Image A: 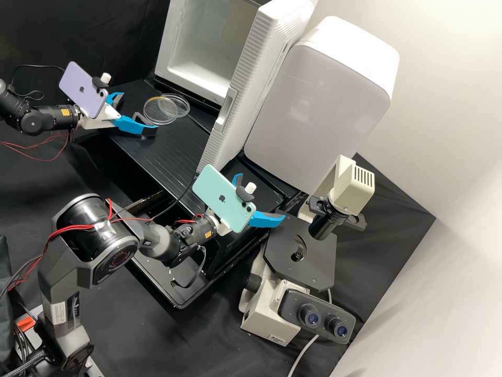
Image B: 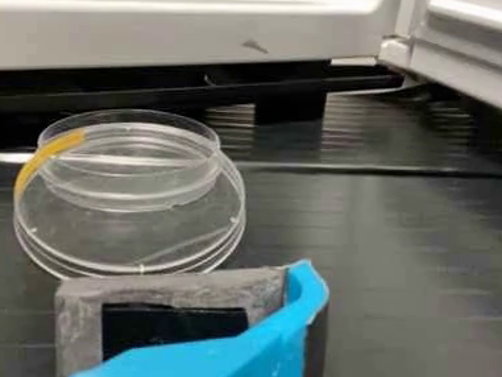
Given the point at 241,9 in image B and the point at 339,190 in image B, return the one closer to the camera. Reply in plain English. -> The point at 339,190 in image B is closer.
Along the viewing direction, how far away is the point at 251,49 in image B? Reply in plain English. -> Maybe 0.396 m.
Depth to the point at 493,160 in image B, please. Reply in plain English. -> Somewhere near 0.361 m.
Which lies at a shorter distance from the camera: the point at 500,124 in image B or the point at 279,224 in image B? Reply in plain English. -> The point at 279,224 in image B sits closer.
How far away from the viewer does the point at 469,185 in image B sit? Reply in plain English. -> The depth is 0.328 m.
